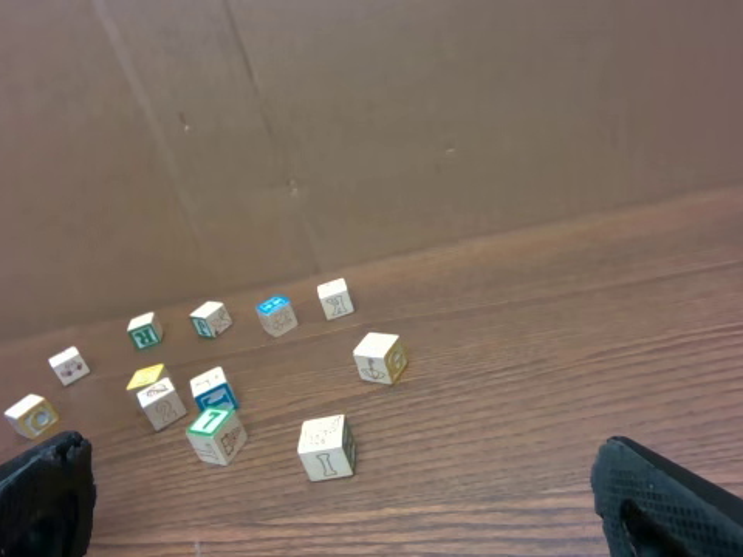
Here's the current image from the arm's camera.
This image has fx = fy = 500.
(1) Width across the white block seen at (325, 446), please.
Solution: 36 mm
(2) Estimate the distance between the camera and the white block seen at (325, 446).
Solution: 326 mm
